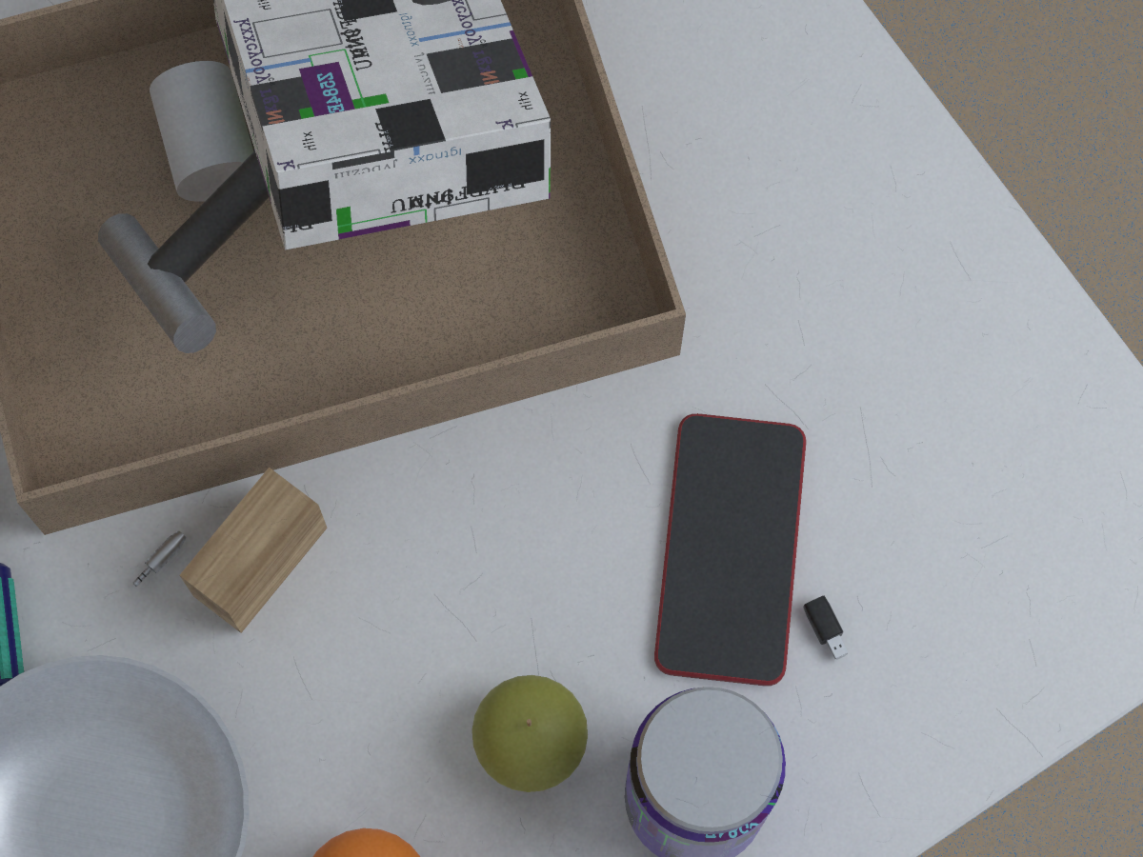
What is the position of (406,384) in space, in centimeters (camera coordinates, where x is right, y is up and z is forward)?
(-10.1, 2.7, 146.6)

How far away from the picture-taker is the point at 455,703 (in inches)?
55.60

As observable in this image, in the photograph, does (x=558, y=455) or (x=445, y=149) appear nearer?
(x=445, y=149)

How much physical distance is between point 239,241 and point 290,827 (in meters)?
0.36

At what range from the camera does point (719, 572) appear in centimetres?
142.7

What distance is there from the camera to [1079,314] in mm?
1484

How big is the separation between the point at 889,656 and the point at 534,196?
344mm

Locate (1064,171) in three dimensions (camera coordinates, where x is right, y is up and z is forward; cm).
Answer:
(49.0, 25.5, 238.6)

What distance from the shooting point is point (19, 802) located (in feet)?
4.56

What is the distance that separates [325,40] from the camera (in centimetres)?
136.8

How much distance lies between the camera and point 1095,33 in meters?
2.43

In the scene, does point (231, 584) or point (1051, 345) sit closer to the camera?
point (231, 584)

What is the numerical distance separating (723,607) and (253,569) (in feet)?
0.91

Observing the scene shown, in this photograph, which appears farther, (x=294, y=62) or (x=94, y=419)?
(x=94, y=419)

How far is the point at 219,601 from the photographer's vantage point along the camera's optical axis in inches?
54.07

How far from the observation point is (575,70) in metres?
1.53

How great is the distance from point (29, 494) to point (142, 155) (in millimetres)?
254
